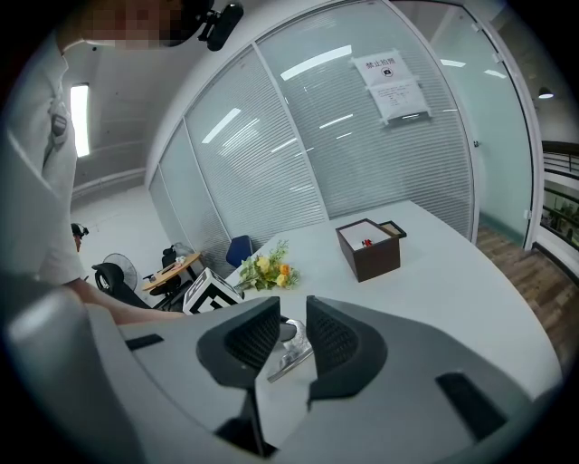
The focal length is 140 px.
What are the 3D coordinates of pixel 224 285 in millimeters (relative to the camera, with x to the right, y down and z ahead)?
(-100, 81, 186)

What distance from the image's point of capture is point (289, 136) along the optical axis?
2.738ft

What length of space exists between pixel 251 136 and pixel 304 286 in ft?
3.655

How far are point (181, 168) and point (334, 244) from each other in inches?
79.01

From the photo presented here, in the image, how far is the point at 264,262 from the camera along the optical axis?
1.529 ft

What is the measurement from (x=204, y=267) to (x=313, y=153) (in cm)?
229.9

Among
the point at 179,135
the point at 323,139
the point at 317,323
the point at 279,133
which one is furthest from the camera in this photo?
the point at 179,135

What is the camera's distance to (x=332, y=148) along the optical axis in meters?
0.775

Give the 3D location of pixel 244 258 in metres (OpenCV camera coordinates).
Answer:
(-0.429, 0.256, 1.203)

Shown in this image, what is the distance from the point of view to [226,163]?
110.9cm

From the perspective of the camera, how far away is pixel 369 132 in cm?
65.3

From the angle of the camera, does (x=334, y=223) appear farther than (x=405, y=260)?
Yes

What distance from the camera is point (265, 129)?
0.868m

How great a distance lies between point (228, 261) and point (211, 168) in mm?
975

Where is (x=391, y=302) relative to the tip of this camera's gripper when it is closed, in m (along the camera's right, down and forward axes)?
(0.226, 0.103, 0.134)

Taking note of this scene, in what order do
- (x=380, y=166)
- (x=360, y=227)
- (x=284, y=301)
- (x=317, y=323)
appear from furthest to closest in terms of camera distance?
(x=380, y=166) → (x=360, y=227) → (x=284, y=301) → (x=317, y=323)

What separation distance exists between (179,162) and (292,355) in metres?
2.185

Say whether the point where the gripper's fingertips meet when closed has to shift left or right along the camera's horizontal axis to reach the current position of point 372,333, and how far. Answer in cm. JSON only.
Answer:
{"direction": "right", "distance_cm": 4.6}

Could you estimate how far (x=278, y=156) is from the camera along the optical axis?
0.920 m

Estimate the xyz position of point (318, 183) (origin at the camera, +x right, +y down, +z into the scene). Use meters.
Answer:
(0.188, -0.325, 0.899)

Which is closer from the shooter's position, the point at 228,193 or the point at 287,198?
the point at 287,198

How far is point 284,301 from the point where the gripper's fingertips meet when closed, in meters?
0.319

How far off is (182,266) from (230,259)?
76.7 cm

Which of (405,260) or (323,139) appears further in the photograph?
(323,139)

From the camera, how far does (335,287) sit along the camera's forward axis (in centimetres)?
36.0

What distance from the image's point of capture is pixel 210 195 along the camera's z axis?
133.2 centimetres

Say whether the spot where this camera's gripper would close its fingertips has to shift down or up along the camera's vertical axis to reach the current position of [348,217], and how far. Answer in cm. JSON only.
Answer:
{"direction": "up", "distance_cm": 13.6}
